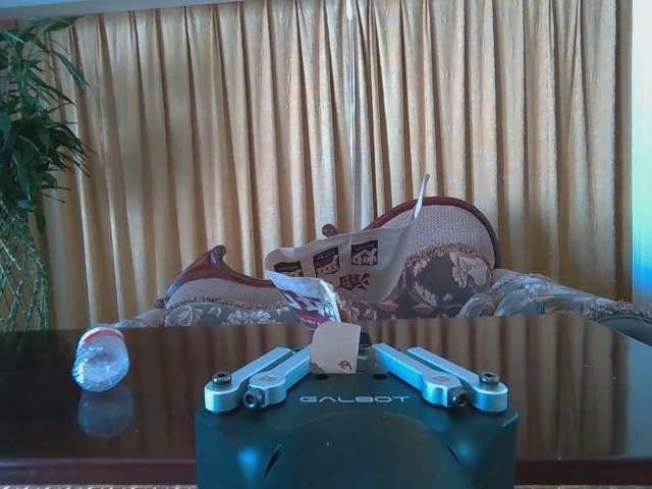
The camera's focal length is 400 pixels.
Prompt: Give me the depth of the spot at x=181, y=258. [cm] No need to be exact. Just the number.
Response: 258

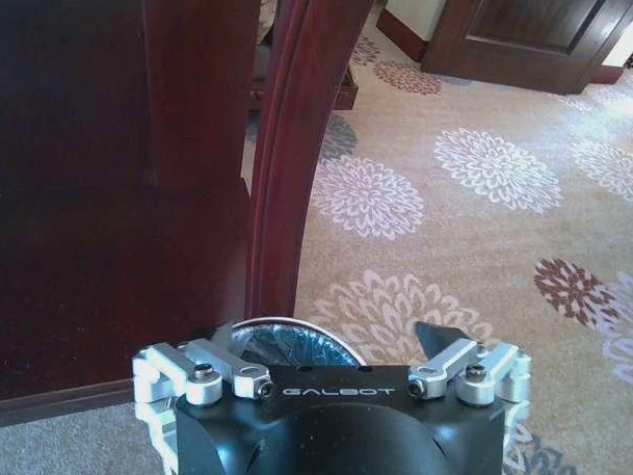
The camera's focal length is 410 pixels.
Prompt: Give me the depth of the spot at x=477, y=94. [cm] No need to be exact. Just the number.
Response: 173

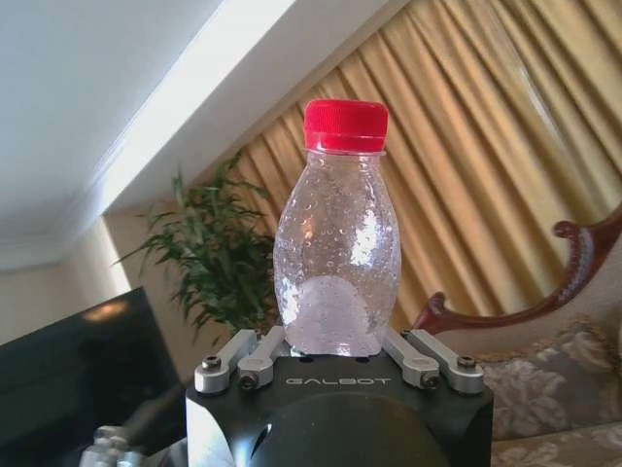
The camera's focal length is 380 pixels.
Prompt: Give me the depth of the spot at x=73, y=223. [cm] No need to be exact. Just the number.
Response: 289

